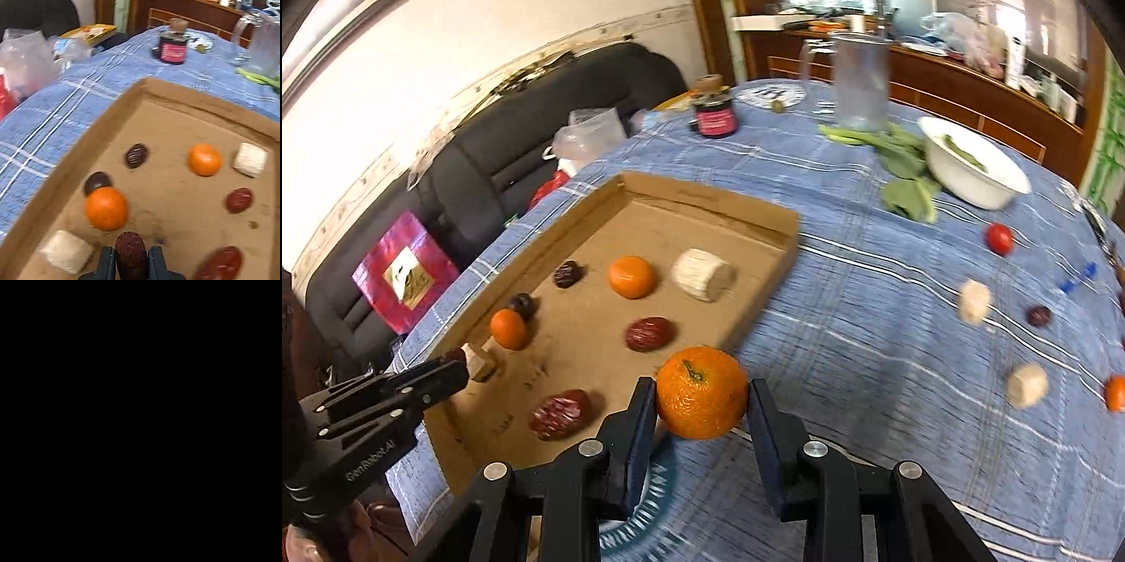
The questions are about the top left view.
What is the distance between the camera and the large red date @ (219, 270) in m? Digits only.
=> 0.141
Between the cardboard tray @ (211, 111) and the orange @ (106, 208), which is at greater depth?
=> cardboard tray
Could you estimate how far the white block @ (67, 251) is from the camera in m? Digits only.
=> 0.141
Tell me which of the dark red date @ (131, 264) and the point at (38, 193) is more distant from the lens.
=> point at (38, 193)
